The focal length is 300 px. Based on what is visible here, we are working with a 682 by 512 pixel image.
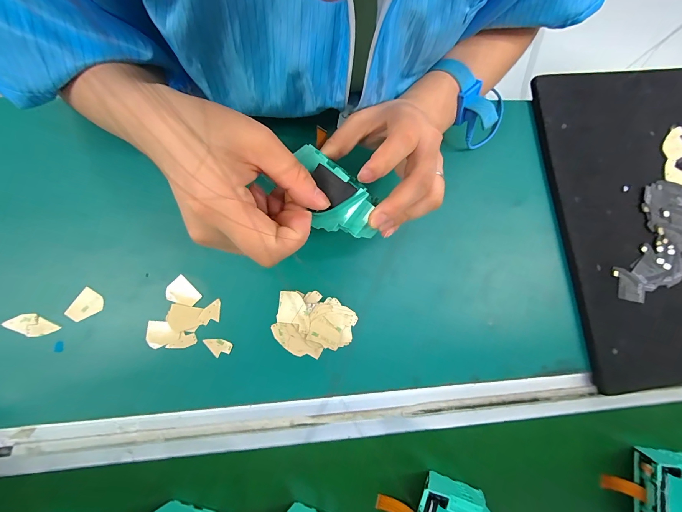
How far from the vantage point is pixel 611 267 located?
12.43 inches

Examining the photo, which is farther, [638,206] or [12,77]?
[638,206]

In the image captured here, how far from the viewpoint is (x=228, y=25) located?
19.5 centimetres

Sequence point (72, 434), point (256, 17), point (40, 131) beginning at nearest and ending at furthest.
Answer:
point (256, 17)
point (72, 434)
point (40, 131)

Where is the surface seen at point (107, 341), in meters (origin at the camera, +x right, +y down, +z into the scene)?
(-0.210, 0.077, 0.271)

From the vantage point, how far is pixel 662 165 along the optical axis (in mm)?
338

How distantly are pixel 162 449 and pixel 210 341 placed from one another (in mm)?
97

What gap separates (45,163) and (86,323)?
0.527ft

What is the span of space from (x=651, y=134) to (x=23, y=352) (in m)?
0.68

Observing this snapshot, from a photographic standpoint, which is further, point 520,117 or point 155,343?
point 520,117

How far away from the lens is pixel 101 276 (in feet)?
0.91

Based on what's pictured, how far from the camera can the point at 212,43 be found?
0.20 metres

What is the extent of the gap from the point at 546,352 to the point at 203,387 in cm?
33.6

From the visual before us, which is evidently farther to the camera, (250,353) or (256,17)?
(250,353)

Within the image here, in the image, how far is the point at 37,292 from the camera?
273mm

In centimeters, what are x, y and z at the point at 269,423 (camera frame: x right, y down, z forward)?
(-6.5, 15.2, 27.3)

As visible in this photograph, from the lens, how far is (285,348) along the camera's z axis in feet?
0.93

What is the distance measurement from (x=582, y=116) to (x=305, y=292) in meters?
0.36

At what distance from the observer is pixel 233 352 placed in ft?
0.91

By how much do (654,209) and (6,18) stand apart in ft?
1.85

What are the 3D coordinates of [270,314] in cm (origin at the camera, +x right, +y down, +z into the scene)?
(-6.7, 5.5, 28.7)

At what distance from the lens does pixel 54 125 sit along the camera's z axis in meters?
0.29

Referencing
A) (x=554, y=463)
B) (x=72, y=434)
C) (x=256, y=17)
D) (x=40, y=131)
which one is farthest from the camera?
(x=554, y=463)
